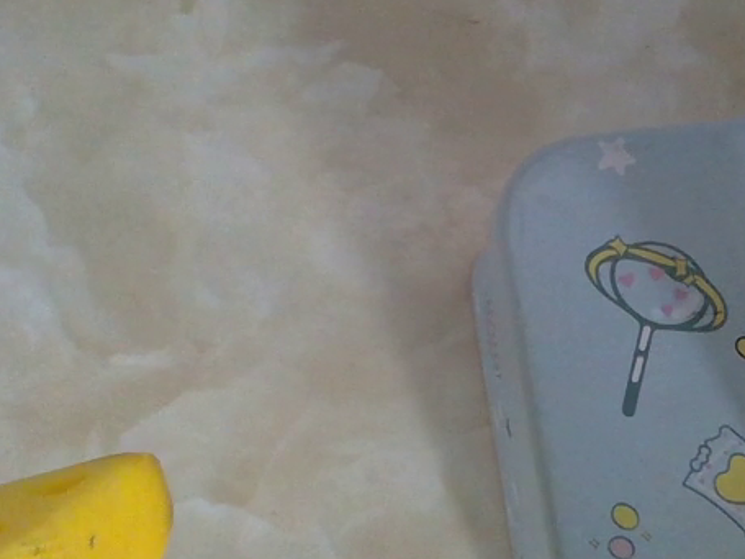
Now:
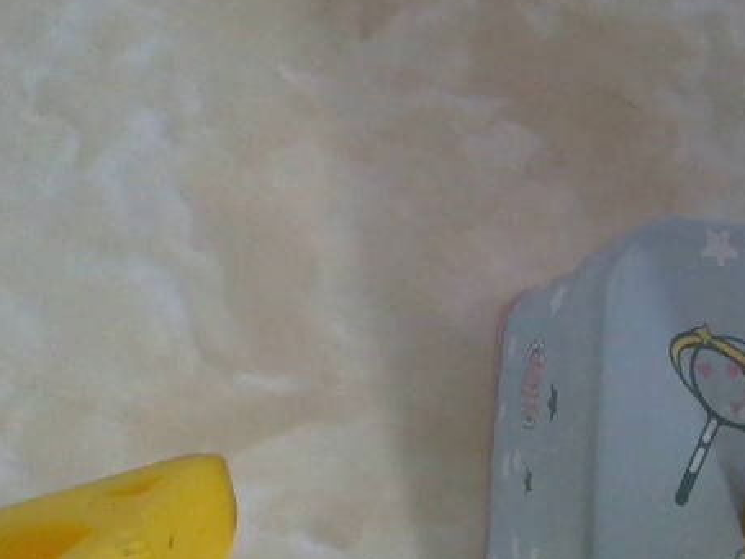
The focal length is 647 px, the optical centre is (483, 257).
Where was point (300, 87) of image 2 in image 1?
[130, 71]
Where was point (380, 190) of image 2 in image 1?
[225, 156]
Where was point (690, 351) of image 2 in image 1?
moved
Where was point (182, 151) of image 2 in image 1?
[25, 155]
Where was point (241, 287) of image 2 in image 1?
[103, 274]
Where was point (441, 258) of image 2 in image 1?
[296, 210]
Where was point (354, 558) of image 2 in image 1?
[255, 513]
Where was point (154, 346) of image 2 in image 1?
[28, 345]
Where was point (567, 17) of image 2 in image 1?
out of view
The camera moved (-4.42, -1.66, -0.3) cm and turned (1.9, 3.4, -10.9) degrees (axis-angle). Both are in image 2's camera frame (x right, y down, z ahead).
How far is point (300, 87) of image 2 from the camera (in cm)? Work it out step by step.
In image 1: (130, 71)
Lens distortion: small
Corrected for the turn = (130, 71) rotated by (-1.9, -3.4, 10.9) degrees = (124, 20)
Parallax in x = 124 - 300 = -176 px
Pixels from centre = 124 - 483 = -359 px
Depth = (focal length × move right - pixels from centre × move ahead) / parallax = (647 × (-4.42) - (-359) × (-0.3)) / (-176) = (-2859.74 - 107.7) / (-176) = -2967.44 / (-176) = 16.9 cm
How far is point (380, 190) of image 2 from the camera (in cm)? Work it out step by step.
In image 1: (225, 156)
Lens distortion: small
Corrected for the turn = (225, 156) rotated by (-1.9, -3.4, 10.9) degrees = (204, 124)
Parallax in x = 204 - 380 = -176 px
Pixels from centre = 204 - 483 = -279 px
Depth = (focal length × move right - pixels from centre × move ahead) / parallax = (647 × (-4.42) - (-279) × (-0.3)) / (-176) = (-2859.74 - 83.7) / (-176) = -2943.44 / (-176) = 16.7 cm
